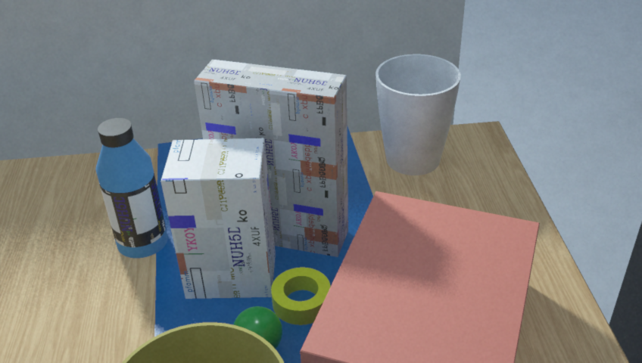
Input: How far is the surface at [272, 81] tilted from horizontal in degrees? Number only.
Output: 0
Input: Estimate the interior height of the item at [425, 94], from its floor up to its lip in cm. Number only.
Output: 10.9
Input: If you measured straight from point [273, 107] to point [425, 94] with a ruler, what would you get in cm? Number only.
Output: 18.9
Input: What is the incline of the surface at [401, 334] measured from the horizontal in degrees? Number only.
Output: 0
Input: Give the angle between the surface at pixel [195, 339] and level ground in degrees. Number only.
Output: 88
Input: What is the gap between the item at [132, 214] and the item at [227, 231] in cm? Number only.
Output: 3.6
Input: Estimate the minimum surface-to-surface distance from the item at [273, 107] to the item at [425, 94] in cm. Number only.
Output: 10.4
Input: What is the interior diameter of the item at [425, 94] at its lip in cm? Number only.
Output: 8.6
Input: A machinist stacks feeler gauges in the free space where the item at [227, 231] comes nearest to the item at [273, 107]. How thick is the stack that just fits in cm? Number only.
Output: 1.1
